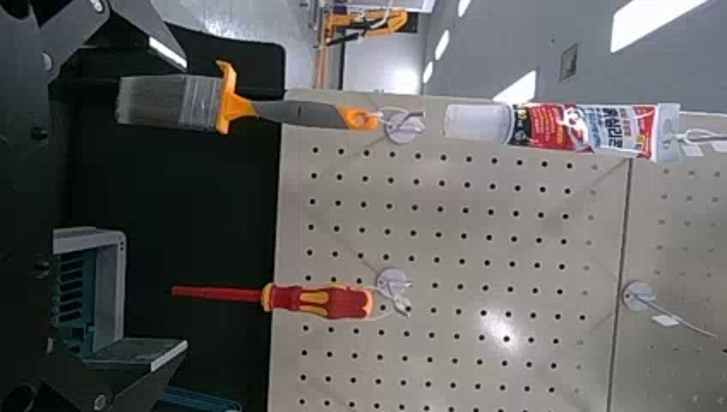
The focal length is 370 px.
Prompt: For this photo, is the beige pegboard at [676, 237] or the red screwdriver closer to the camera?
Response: the red screwdriver

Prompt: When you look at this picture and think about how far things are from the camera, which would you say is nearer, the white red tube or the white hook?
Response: the white red tube

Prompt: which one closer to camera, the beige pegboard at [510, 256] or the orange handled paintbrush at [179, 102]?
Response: the orange handled paintbrush

